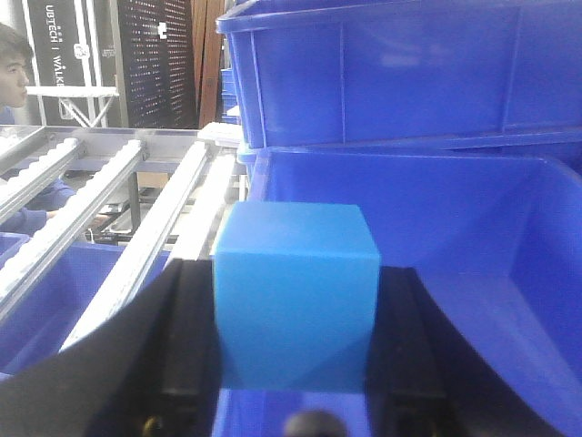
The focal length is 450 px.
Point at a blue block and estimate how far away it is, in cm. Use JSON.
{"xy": [297, 264], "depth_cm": 9.6}
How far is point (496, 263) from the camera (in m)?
0.586
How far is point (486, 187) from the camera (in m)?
0.549
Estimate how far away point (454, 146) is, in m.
0.553
